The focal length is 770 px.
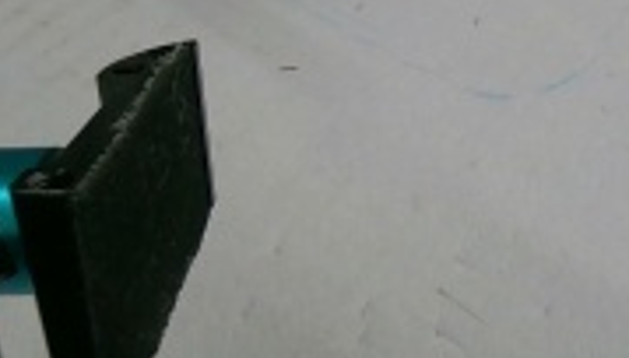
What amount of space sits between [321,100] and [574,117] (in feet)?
0.25

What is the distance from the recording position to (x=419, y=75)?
0.777 ft

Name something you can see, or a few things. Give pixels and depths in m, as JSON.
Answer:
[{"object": "white table mat", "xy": [490, 293], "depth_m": 0.188}]

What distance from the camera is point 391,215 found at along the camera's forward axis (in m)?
0.20

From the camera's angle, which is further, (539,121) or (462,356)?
(539,121)

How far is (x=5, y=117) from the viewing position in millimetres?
230

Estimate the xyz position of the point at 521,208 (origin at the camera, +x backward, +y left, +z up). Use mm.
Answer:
(-204, -57, -8)

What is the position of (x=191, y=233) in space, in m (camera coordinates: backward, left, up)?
(-0.111, 0.017, -0.008)

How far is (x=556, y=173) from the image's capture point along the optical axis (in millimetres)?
211

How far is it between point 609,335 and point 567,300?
1.3cm

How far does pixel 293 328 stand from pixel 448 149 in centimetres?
7.0

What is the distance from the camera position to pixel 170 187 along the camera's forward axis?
0.330 ft

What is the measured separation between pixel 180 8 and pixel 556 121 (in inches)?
5.09

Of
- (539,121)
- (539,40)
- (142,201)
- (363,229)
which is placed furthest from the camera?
(539,40)

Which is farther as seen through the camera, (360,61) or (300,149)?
(360,61)

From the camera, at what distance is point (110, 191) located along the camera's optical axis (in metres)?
0.08

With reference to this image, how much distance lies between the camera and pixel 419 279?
0.630 ft

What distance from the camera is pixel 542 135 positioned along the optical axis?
22.0 cm
